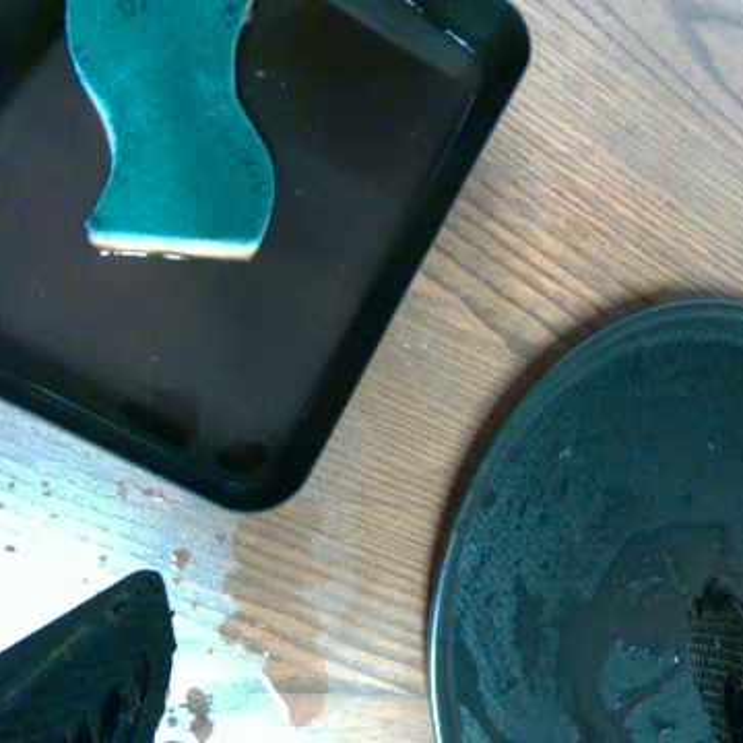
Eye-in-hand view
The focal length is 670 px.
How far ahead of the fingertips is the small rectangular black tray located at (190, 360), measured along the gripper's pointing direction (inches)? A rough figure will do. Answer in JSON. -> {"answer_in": 8}
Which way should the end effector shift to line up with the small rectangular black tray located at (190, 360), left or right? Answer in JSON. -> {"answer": "left"}
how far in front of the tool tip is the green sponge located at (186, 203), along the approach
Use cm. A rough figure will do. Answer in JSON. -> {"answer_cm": 20}
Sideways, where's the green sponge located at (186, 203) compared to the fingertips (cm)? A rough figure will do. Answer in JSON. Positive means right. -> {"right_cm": -10}
